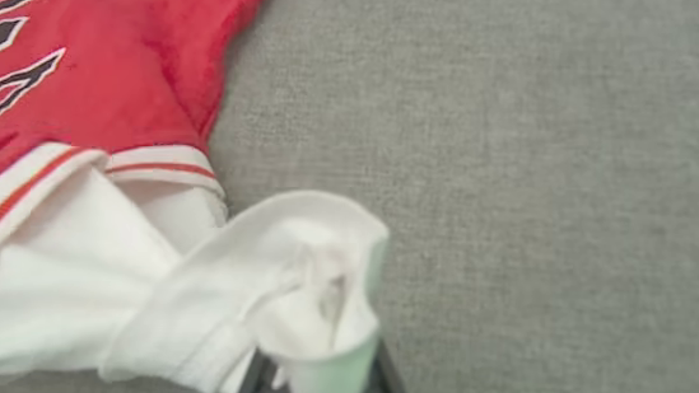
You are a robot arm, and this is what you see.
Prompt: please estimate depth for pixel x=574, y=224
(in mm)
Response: 174 millimetres

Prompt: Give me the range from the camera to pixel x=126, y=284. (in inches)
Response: 5.2 inches

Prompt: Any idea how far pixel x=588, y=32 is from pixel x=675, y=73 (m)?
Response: 0.032 metres

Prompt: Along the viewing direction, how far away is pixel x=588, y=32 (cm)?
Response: 22.4 centimetres

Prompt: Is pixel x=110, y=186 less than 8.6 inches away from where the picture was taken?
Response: yep

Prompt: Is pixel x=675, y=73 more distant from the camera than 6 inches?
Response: yep

